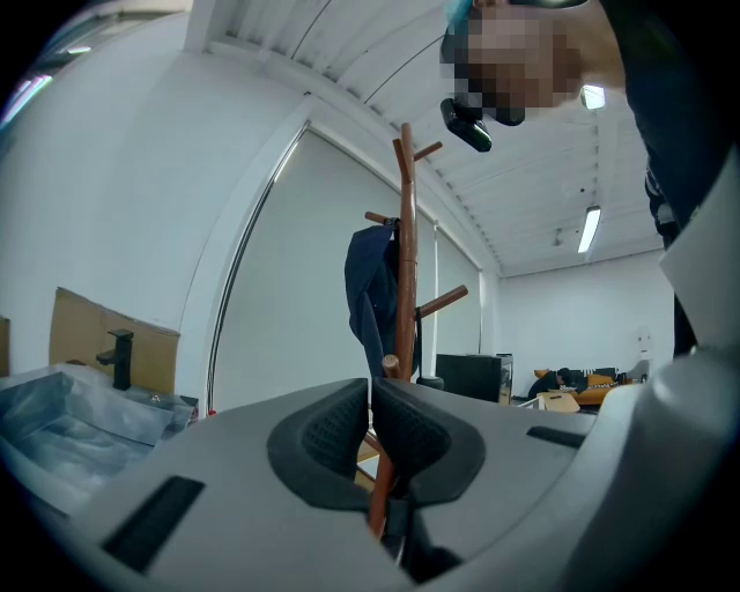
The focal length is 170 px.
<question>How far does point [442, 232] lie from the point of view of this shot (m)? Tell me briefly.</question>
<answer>About 2.31 meters.</answer>
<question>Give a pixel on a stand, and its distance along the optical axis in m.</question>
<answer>[402, 267], 0.30 meters</answer>
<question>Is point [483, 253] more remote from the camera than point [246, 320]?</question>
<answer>Yes.</answer>
